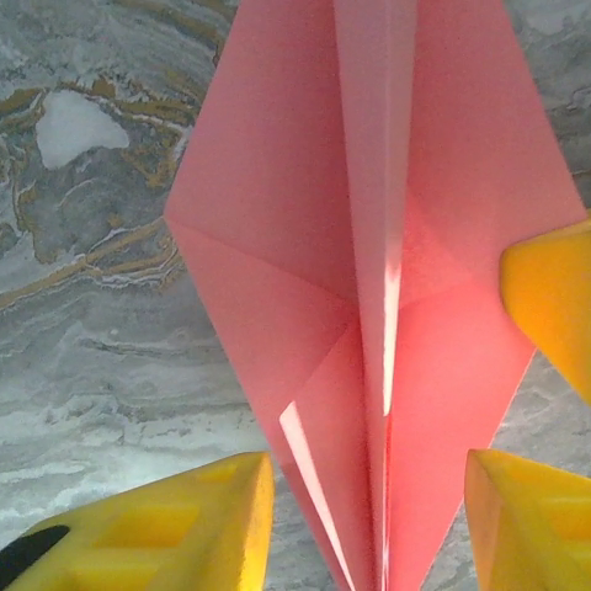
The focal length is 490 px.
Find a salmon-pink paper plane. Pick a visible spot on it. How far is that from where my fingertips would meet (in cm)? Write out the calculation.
Where the fingertips would meet: pixel (367, 477), depth ≈ 9.3 cm
Salmon-pink paper plane: pixel (339, 253), depth ≈ 11.8 cm
Forward = object depth − fingertip depth = 11.8 − 9.3 = 2.5 cm
Right of the fingertips ≈ -0.7 cm
Down from the fingertips ≈ -4.6 cm
Distance = √(forward² + right² + down²) = √(2.5² + (-0.7)² + (-4.6)²) = 5.3 cm
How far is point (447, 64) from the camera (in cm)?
10.8
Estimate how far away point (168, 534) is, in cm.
7.2
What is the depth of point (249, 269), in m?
0.122
